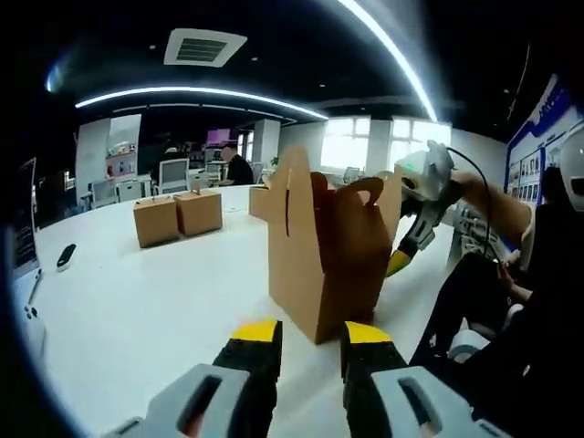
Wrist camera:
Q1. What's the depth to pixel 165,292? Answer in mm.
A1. About 196mm.

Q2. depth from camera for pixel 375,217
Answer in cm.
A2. About 17.3cm.

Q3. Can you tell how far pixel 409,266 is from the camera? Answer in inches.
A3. About 12.9in.

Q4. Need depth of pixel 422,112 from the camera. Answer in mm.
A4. About 3274mm.

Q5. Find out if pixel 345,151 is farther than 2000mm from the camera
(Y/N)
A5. Y.

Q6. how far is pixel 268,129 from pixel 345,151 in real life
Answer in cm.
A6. About 261.9cm.

